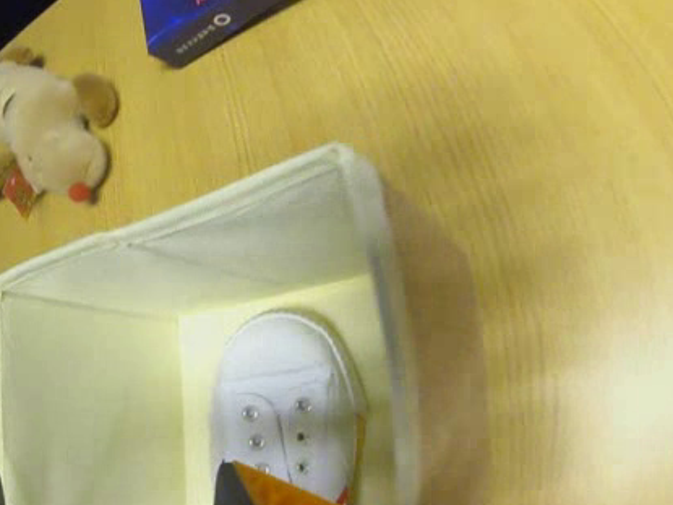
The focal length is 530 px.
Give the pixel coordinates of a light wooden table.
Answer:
[612, 195]

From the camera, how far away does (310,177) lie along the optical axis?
0.147m

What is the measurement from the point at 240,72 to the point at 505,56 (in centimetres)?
20.5

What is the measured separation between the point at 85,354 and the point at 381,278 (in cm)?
20.3

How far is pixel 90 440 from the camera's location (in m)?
0.253

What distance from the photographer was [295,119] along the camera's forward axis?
36.2cm

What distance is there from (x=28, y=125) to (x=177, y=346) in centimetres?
27.2

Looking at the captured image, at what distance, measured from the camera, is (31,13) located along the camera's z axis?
0.587m

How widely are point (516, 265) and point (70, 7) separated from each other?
1.966 feet

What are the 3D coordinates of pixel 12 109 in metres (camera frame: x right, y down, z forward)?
(-0.296, -0.164, 0.421)

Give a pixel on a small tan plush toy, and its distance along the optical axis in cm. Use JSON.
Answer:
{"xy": [47, 132], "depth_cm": 40.3}

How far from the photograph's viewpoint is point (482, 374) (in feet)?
0.888

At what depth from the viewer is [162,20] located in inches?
15.08

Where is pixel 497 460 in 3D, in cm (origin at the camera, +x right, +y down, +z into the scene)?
(9.8, 12.0, 26.1)

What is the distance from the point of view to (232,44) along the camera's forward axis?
400 mm

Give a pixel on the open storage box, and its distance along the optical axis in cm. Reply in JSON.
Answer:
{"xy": [94, 424], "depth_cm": 25.9}

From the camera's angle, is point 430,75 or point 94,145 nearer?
point 430,75

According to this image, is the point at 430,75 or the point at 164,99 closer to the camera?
the point at 430,75

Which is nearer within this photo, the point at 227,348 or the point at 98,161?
the point at 227,348

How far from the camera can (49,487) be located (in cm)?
22.0
